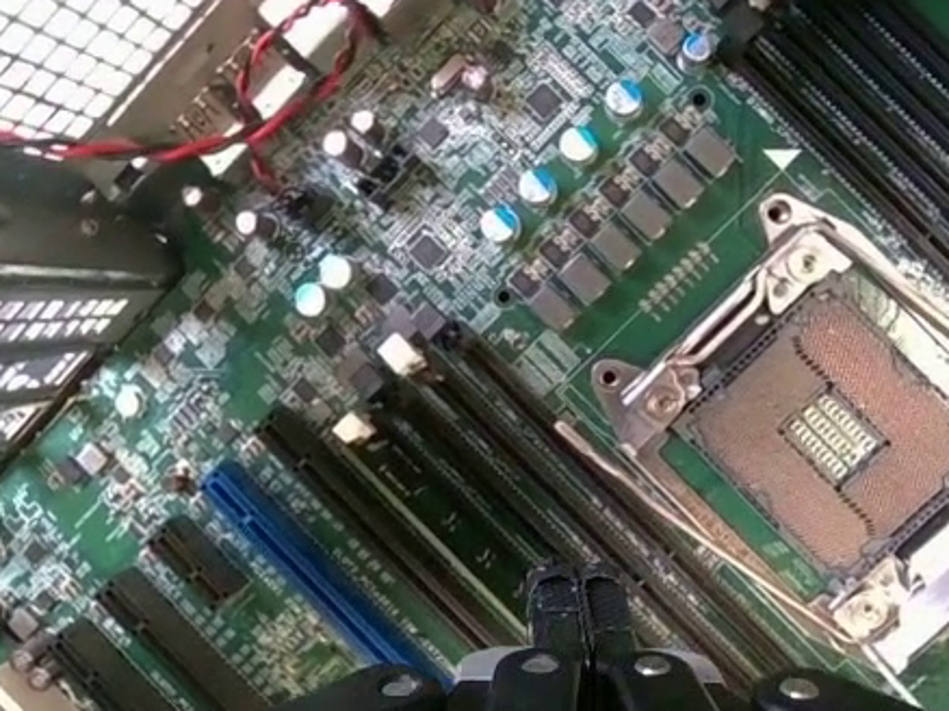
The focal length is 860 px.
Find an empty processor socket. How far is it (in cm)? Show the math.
Pixel: (852, 434)
Edges: (748, 347), (920, 524)
Size in pixels = √((920 - 748)² + (524 - 347)²) = 247 px
Actual size ≈ 5.8 cm
Distance from the camera = focal length × actual size / size in pixels = 860 × 5.8 / 247 = 20.2 cm
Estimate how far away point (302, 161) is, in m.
0.21
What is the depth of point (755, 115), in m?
0.20
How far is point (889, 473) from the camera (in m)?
0.20
